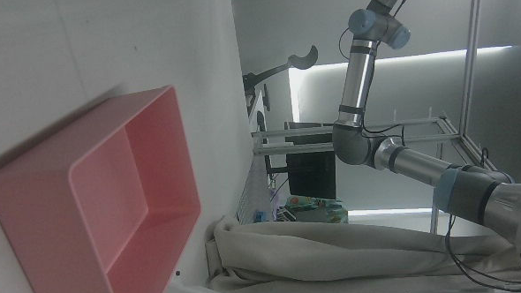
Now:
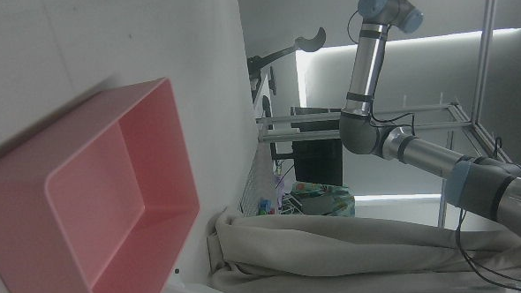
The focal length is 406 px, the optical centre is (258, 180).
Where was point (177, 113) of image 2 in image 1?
[180, 119]
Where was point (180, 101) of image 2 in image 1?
[181, 111]
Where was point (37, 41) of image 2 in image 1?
[54, 49]
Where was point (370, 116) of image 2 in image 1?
[361, 128]
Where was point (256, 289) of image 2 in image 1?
[254, 292]
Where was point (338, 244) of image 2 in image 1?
[333, 249]
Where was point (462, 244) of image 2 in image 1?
[452, 249]
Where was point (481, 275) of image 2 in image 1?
[471, 277]
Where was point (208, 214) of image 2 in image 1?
[207, 221]
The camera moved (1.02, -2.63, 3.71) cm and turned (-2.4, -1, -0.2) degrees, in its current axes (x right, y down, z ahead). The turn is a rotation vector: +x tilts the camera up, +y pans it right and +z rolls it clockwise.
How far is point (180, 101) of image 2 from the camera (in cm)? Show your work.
Same point in image 1: (181, 111)
Lens distortion: small
Without the rotation = (181, 111) rotated by (2.4, 1, 0.2) degrees = (188, 93)
Parallax in x = 188 - 180 = 8 px, too small to triangulate
Depth ~ 92.9 cm
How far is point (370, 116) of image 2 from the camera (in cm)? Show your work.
Same point in image 1: (361, 128)
Lens distortion: small
Without the rotation = (361, 128) rotated by (2.4, 1, 0.2) degrees = (369, 111)
Parallax in y = 111 - 116 = -5 px, too small to triangulate
Depth ~ 127.8 cm
